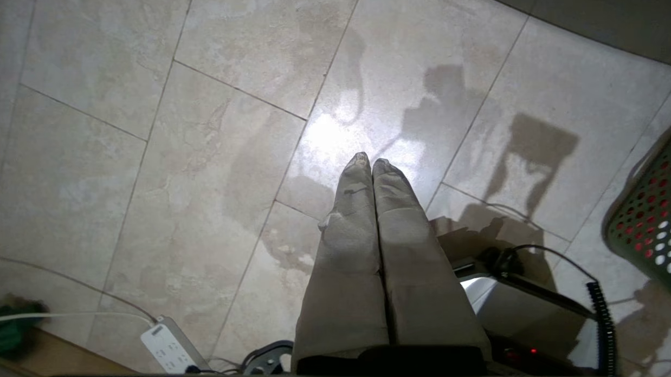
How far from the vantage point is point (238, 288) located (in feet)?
2.960

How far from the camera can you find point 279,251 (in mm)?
875

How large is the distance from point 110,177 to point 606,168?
1.167 m

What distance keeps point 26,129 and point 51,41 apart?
0.746 ft

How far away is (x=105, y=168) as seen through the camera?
0.876 metres

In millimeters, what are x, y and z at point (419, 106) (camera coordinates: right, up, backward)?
(186, 182, -782)

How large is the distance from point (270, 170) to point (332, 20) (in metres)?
0.359

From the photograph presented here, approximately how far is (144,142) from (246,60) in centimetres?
32.1

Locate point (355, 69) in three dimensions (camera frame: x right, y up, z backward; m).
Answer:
(0.043, 0.262, -0.777)

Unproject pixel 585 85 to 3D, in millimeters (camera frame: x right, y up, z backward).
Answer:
(532, 219, -742)

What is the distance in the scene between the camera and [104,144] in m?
0.865

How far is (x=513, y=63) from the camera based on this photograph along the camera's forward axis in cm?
74.7

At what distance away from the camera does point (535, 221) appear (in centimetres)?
80.9

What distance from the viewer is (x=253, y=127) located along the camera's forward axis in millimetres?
821

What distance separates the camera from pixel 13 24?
0.830m

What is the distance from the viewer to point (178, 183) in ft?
2.837

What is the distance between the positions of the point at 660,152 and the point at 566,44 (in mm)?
309

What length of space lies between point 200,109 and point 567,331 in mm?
862
